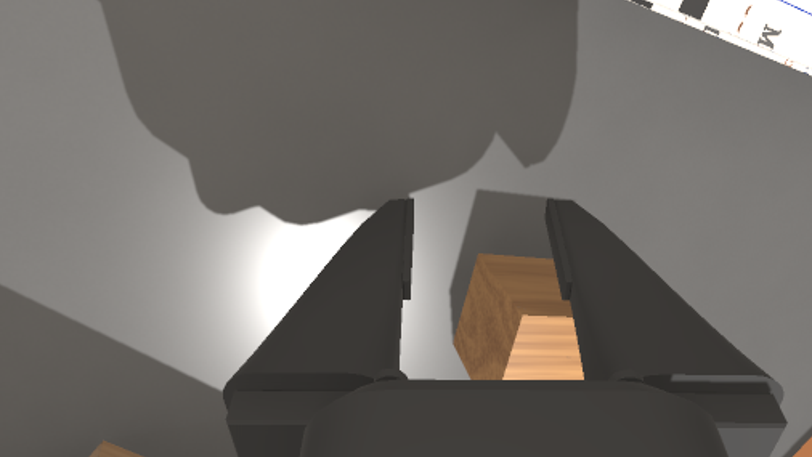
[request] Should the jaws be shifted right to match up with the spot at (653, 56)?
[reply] Yes.
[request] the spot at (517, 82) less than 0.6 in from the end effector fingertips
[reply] No.
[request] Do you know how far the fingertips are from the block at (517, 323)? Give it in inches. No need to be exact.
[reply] 1 in.
